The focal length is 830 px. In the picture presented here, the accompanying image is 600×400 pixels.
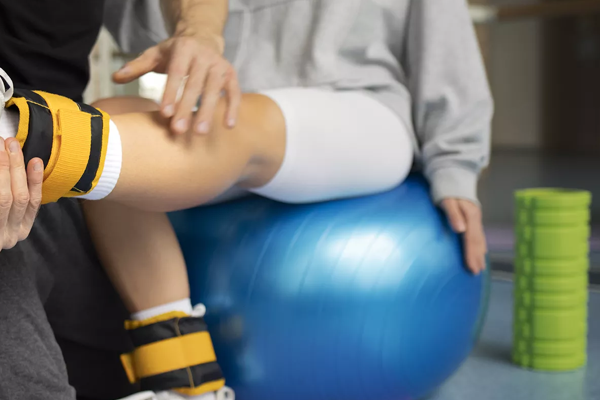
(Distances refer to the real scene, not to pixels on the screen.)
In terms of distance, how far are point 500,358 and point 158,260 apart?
2.75 feet

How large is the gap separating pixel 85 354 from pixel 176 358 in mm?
221

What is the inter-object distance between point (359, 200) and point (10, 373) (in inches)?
22.7

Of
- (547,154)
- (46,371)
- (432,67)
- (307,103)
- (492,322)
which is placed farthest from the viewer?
(547,154)

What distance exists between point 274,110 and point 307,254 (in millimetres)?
234

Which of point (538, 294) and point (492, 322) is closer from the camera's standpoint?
point (538, 294)

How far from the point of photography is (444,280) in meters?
1.26

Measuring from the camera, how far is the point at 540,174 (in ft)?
17.4

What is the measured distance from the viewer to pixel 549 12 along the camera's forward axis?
285cm

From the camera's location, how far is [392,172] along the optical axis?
1.27m

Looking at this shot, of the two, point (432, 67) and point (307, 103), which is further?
point (432, 67)

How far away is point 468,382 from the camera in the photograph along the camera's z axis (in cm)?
150

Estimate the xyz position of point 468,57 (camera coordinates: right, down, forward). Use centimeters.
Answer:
(27, -23, 136)

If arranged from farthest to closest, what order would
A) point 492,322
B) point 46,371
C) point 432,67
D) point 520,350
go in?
point 492,322 > point 520,350 > point 432,67 > point 46,371

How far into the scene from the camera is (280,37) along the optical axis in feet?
4.57

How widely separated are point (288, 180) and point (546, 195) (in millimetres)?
656

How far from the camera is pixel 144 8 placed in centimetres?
142

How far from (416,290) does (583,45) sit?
793 cm

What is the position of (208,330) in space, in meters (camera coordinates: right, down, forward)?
(-0.13, 0.19, 1.20)

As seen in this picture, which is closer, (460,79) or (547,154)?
(460,79)

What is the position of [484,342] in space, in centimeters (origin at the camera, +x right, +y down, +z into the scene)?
(39, 30, 178)

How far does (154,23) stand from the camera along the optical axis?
4.64 ft

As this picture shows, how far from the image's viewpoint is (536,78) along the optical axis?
8763mm
